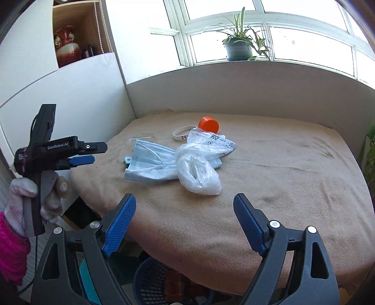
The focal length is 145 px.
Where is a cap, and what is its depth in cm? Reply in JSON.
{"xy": [209, 124], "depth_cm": 32.7}
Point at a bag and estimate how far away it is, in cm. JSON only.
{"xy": [199, 171], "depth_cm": 20.3}
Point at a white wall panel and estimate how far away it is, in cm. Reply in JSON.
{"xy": [234, 89], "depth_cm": 41.6}
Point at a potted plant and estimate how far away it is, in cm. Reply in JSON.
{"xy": [238, 47], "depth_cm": 47.4}
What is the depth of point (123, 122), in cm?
67.3
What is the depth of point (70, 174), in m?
0.453
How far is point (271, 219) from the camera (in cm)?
14.4
